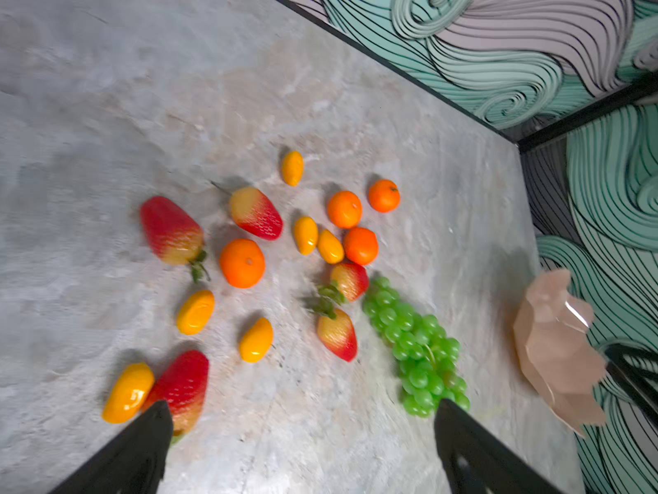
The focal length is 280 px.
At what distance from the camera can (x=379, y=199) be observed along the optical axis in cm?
37.4

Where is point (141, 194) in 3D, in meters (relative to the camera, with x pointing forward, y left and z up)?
(0.230, 0.165, 0.043)

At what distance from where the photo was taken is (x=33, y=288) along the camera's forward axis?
0.177 metres

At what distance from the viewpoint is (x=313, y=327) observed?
0.301m

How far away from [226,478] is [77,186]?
0.257 meters

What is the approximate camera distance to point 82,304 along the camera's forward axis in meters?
0.191

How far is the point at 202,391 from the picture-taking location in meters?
0.205

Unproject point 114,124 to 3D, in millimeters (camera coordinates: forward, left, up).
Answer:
(228, 189, 101)

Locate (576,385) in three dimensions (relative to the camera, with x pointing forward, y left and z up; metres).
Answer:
(0.526, -0.434, -0.229)

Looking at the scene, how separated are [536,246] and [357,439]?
23.24 inches

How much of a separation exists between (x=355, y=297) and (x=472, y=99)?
1.744 feet

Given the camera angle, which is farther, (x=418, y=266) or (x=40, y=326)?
(x=418, y=266)

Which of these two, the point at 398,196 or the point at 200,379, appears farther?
the point at 398,196

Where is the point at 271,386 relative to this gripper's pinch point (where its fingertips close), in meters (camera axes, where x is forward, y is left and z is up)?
(0.167, 0.048, -0.074)

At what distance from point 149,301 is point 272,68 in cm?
28.9

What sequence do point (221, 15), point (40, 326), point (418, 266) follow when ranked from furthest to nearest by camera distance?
point (418, 266), point (221, 15), point (40, 326)

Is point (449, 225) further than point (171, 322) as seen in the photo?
Yes

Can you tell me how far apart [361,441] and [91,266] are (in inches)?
12.08

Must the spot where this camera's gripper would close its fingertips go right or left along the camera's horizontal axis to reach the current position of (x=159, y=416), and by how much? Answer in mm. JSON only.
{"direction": "left", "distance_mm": 44}

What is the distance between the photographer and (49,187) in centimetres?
19.4

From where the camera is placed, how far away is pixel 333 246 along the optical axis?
1.034ft

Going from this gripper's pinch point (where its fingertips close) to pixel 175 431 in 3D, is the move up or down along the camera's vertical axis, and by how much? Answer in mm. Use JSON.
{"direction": "down", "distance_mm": 72}

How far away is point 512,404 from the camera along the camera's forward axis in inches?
18.83

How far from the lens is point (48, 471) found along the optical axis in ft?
0.535

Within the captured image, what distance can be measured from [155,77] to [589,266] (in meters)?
0.840

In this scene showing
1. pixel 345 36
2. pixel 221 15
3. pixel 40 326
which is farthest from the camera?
pixel 345 36

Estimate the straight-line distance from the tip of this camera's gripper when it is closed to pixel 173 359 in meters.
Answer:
0.178
